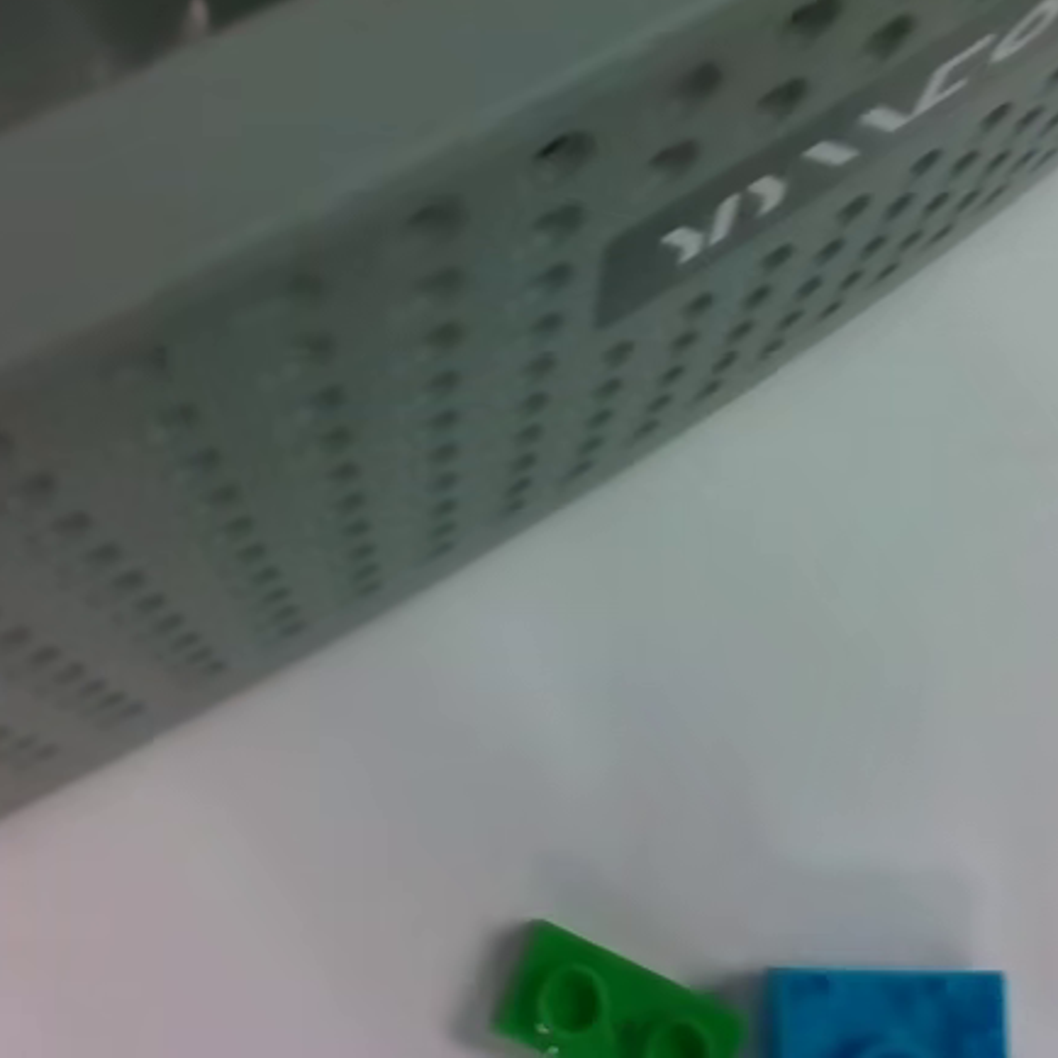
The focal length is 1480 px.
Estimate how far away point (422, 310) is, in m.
0.11
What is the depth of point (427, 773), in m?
0.21
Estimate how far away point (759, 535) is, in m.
0.23
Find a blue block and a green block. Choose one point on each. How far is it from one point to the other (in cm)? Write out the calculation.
Blue block: at (883, 1017), depth ~ 20.4 cm
Green block: at (610, 1003), depth ~ 19.9 cm
Difference in the image plane ~ 3.7 cm
Depth difference = 20.4 - 19.9 = 0.5 cm
Straight-line distance = sqrt(difference in the image plane**2 + depth difference**2) = sqrt(3.7**2 + 0.5**2) = 3.7 cm
